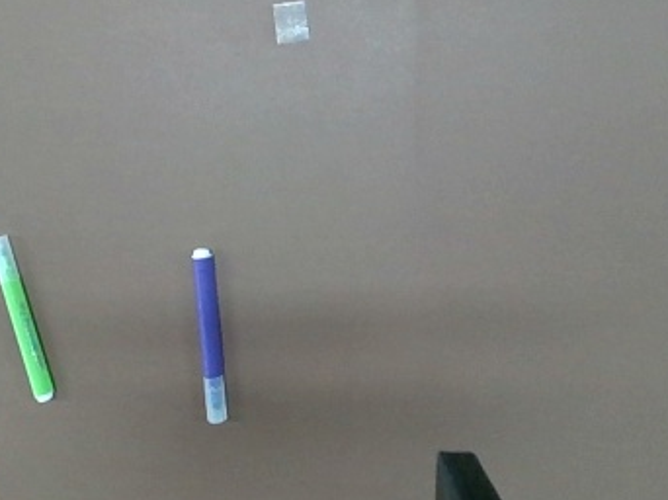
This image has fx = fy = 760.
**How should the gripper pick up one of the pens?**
Close the fingers gently across the middle of its barrel so it doesn't roll or slip.

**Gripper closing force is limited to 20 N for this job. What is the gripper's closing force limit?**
20 N

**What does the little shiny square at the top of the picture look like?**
a piece of silvery tape

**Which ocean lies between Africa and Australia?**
The Indian Ocean lies between Africa and Australia.

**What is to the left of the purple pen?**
the green pen

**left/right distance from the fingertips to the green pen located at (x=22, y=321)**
172 mm to the left

